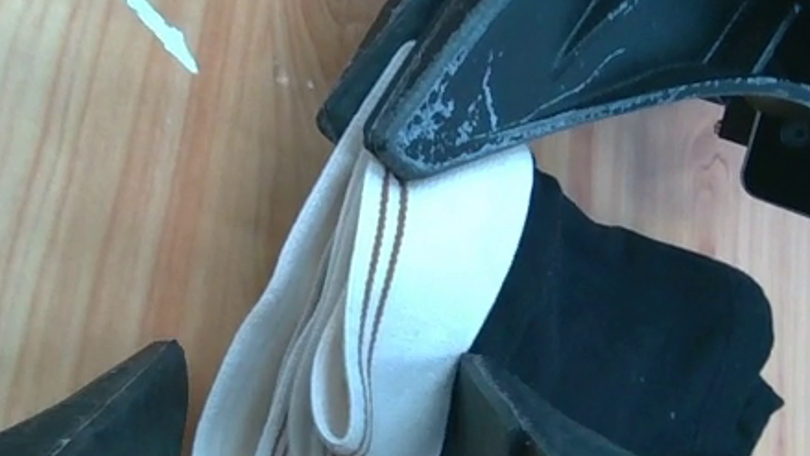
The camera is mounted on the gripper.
gripper pushed 5 inches where it points... still short of the black cloth @ 626,324?
a. Yes
b. No
=> b
Left or right: where is the black cloth @ 626,324 relative to the jaws?
a. left
b. right
=> b
